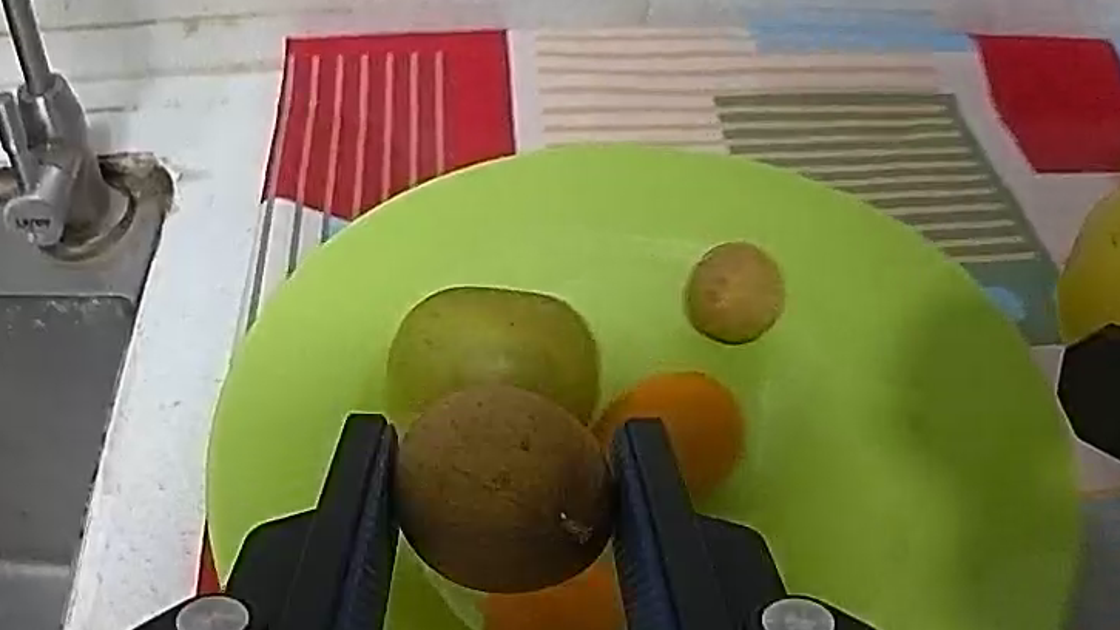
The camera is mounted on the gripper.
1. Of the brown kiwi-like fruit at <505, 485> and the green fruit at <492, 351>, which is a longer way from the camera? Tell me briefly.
The green fruit, I'd say.
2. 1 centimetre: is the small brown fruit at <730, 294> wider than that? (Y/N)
Y
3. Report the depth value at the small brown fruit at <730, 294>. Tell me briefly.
The camera is 25.2 centimetres from the small brown fruit at <730, 294>.
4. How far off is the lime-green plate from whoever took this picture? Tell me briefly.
It's roughly 22.4 centimetres from the lens.
